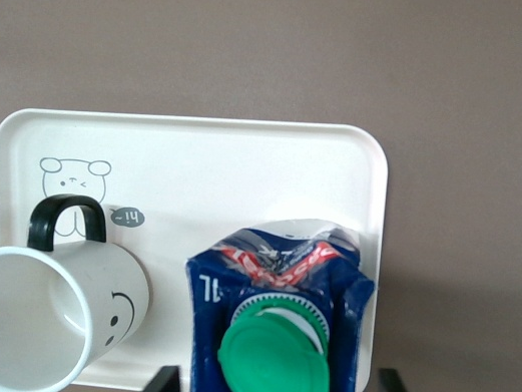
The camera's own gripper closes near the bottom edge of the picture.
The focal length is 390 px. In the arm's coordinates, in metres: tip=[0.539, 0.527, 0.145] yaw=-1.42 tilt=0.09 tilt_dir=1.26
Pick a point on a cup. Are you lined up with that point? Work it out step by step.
Cup: at (63, 304)
Going straight down, the gripper lands at: (282, 382)
Offset right in the picture ~ -0.194 m
Offset up in the picture ~ 0.001 m
Picture right, in the arm's axes = (cos(yaw), sin(yaw)) = (cos(-1.42), sin(-1.42)) = (0.150, -0.989)
Picture up, in the arm's axes = (-sin(yaw), cos(yaw)) = (0.989, 0.150)
Move = offset right * picture right + offset up * picture up = -0.194 * (0.150, -0.989) + 0.001 * (0.989, 0.150) = (-0.028, 0.192) m
Target = tip + move = (0.539, 0.527) + (-0.028, 0.192) = (0.511, 0.719) m
Length of the move = sqrt((-0.028)**2 + 0.192**2) = 0.194 m
Lined up (within 0.02 m)? 0.194 >= 0.02, so no
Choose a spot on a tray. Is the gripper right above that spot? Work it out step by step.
Tray: at (177, 183)
Going straight down, the gripper lands at: (282, 382)
Offset right in the picture ~ -0.101 m
Offset up in the picture ~ 0.095 m
Picture right, in the arm's axes = (cos(yaw), sin(yaw)) = (cos(-1.42), sin(-1.42)) = (0.150, -0.989)
Picture up, in the arm's axes = (-sin(yaw), cos(yaw)) = (0.989, 0.150)
Move = offset right * picture right + offset up * picture up = -0.101 * (0.150, -0.989) + 0.095 * (0.989, 0.150) = (0.079, 0.114) m
Target = tip + move = (0.539, 0.527) + (0.079, 0.114) = (0.618, 0.641) m
Length of the move = sqrt(0.079**2 + 0.114**2) = 0.139 m
Lined up (within 0.02 m)? 0.139 >= 0.02, so no
